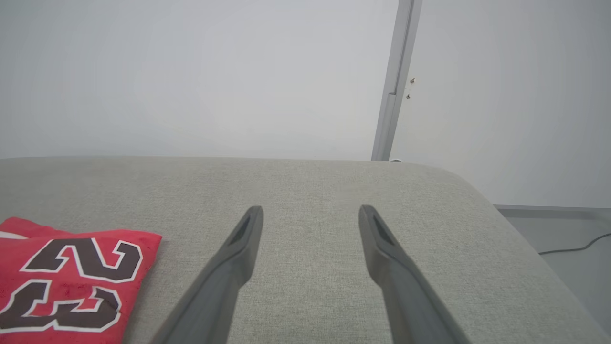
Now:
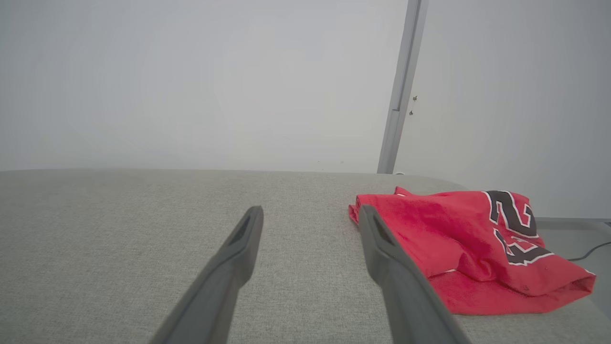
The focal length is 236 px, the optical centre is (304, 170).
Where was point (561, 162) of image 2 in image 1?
[566, 149]
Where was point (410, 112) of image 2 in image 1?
[407, 96]
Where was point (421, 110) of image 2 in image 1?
[419, 94]
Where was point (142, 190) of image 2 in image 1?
[124, 179]
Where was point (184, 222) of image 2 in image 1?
[160, 211]
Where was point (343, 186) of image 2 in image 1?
[328, 174]
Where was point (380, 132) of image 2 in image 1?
[374, 117]
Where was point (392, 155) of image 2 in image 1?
[387, 141]
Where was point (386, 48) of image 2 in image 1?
[380, 27]
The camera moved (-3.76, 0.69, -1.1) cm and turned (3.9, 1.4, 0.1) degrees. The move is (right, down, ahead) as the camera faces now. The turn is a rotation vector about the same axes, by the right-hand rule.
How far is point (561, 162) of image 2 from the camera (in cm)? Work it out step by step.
Match in image 1: (566, 149)
Lens distortion: too large to triangulate
Estimated depth: about 76.7 cm
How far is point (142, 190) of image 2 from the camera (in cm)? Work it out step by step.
Match in image 1: (124, 179)
Lens distortion: small
Without the rotation = (124, 179) rotated by (-3.9, -1.4, -0.1) degrees = (114, 196)
Parallax in x = 114 - 142 = -28 px
Pixels from centre = 114 - 304 = -190 px
Depth = (focal length * move right - pixels from centre * move ahead) / parallax = (236 * (-3.76) - (-190) * (-1.1)) / (-28) = (-887.36 - 209) / (-28) = -1096.36 / (-28) = 39.2 cm
